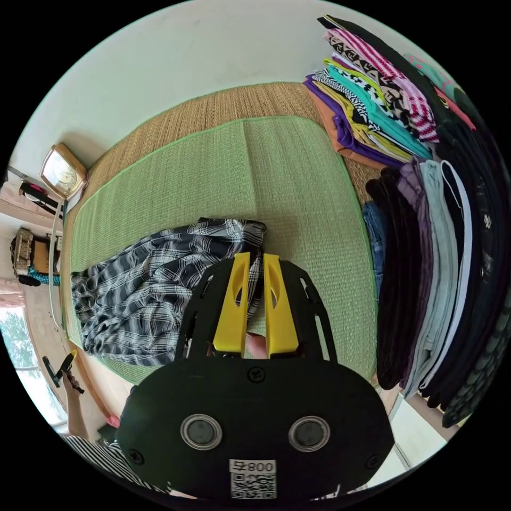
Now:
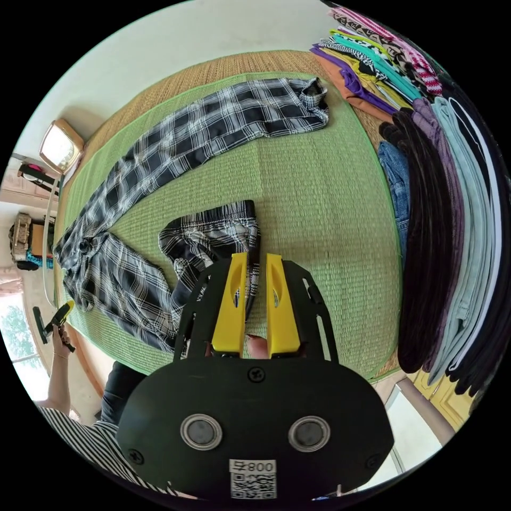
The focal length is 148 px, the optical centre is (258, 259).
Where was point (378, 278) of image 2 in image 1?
[356, 320]
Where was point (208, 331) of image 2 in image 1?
on the gripper
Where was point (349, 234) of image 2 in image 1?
[332, 289]
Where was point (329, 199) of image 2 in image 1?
[316, 263]
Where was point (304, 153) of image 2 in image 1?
[297, 220]
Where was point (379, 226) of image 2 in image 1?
[358, 279]
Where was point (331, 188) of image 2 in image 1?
[318, 252]
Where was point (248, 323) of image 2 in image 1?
hidden
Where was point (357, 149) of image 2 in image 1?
[343, 209]
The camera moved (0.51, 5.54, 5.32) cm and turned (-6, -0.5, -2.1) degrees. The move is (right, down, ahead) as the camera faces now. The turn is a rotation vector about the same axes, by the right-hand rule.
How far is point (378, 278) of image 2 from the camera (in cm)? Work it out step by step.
Match in image 1: (356, 320)
Lens distortion: too large to triangulate
Depth: about 14.4 cm
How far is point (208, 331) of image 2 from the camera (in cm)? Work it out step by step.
Match in image 1: it moves with the camera, so can't triangulate
Depth: about 6.3 cm
